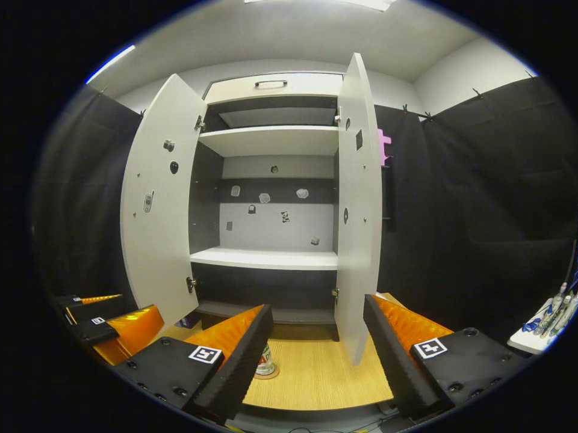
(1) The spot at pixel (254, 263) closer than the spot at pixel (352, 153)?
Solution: no
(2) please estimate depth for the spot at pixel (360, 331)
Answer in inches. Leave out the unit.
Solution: 11.2
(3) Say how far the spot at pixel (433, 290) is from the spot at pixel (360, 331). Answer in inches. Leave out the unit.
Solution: 43.4
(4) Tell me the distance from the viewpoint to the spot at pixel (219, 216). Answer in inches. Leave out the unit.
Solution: 33.8
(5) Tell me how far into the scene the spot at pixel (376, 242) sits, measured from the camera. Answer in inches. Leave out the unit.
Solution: 10.7
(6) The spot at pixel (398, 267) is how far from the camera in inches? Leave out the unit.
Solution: 39.2
